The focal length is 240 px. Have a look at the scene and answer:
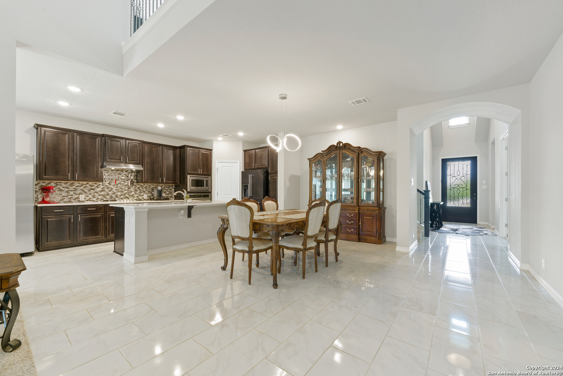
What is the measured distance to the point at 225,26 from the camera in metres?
2.18

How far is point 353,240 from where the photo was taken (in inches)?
204

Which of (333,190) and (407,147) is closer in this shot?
(407,147)

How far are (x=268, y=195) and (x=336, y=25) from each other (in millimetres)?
4778

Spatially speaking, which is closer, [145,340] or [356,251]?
[145,340]

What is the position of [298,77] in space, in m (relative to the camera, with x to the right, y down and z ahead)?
(0.22, -1.44, 3.14)

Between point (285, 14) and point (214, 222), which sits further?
point (214, 222)

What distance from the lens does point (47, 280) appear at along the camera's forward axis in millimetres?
2932

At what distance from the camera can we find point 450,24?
2.12m

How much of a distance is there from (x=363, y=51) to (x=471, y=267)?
3321 mm

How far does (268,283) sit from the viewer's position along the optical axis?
2.85 metres

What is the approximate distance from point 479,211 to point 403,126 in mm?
6095

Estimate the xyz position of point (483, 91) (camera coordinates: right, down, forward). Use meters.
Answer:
(2.97, -1.42, 3.51)

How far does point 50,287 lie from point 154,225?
1512 millimetres

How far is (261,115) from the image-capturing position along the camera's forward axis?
15.8 ft

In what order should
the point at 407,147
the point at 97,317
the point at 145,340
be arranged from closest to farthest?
the point at 145,340, the point at 97,317, the point at 407,147

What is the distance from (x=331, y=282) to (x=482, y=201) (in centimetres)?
795

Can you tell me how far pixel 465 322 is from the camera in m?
2.01

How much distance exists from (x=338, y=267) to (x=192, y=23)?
3.33 meters

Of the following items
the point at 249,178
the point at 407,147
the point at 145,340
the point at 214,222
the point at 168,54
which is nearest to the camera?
the point at 145,340

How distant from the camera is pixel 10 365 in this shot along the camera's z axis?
4.92 feet

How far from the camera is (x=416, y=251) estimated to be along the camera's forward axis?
4348mm

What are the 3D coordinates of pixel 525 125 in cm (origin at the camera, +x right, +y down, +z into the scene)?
(331, -85, 325)
